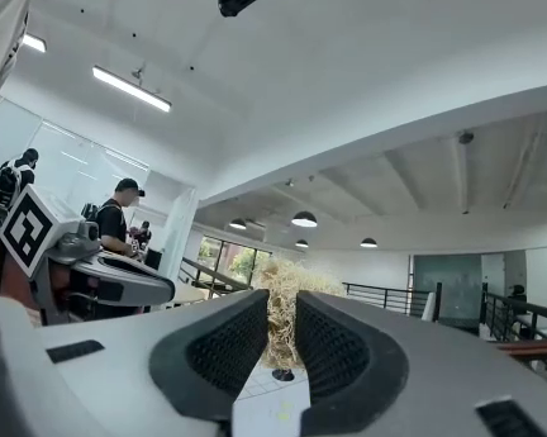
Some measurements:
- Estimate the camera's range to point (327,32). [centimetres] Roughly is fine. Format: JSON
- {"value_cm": 159}
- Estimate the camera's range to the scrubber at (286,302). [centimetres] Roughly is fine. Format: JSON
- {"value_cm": 11}
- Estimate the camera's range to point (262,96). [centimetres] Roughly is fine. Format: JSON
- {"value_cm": 273}
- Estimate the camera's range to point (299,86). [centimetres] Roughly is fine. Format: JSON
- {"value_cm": 211}
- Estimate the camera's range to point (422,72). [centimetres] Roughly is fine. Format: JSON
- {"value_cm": 87}
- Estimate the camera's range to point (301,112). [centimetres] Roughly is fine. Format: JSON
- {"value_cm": 189}
